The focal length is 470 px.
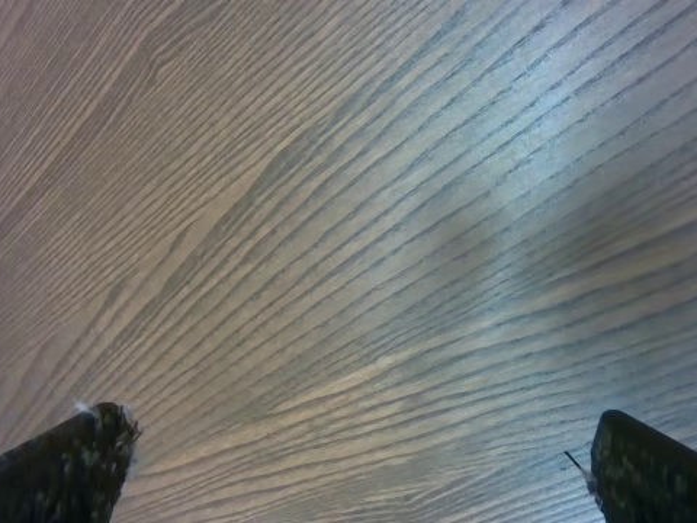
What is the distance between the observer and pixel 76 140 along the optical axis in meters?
0.310

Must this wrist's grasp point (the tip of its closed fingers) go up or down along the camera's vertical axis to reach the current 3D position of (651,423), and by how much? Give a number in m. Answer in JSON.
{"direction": "down", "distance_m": 0.035}

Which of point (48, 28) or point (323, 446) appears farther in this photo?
point (48, 28)

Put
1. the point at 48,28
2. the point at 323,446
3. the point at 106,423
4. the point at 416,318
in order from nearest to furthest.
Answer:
1. the point at 106,423
2. the point at 416,318
3. the point at 323,446
4. the point at 48,28

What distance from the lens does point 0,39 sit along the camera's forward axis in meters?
0.322

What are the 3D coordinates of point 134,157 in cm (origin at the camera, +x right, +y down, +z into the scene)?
(-13.0, -6.3, 29.2)

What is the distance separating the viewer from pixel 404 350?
23.9 centimetres

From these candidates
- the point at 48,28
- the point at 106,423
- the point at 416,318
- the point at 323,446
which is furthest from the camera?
the point at 48,28

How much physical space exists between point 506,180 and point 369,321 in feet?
0.318

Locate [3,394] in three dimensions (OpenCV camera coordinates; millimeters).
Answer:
(-289, 112, 405)

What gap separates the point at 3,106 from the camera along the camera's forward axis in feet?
1.097

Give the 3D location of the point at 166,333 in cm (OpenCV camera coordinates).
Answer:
(-11.7, 4.6, 30.8)

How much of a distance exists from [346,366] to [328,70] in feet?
0.498

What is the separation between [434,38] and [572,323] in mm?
138

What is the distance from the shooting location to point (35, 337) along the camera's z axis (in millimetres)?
370

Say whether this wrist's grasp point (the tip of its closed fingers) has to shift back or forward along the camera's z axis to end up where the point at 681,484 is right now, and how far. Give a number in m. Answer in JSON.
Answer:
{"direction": "back", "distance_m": 0.027}

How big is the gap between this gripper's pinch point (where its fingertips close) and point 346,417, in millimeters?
175

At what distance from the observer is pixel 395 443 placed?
0.825 ft

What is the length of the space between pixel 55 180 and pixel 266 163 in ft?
0.563

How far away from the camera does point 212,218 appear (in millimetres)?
274

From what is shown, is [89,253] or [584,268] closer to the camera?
[584,268]

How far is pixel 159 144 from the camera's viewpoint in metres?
0.281

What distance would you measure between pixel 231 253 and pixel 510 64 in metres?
0.175

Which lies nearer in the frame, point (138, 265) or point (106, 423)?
point (106, 423)

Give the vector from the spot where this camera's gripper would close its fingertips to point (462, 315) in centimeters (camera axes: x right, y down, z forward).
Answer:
(5.1, -0.9, 12.7)

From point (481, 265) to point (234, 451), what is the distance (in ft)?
0.657

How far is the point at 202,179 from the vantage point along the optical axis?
27.2 cm
